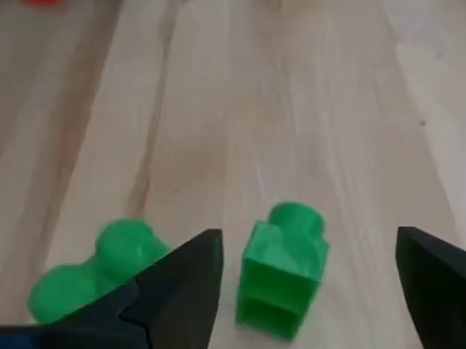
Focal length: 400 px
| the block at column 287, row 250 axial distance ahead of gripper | 4cm. |
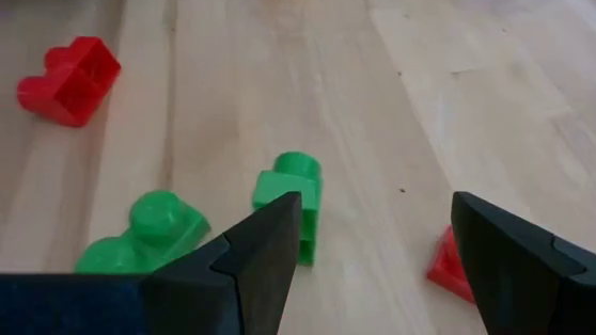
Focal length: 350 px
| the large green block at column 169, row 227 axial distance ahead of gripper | 6cm. |
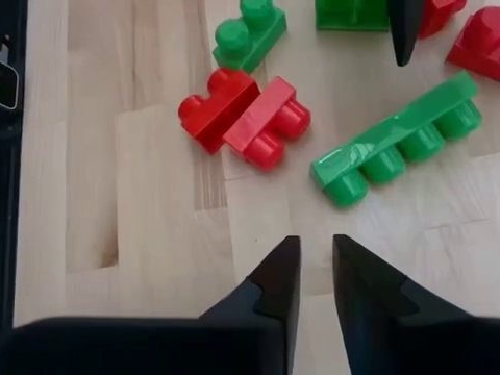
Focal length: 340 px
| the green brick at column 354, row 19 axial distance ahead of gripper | 21cm. |
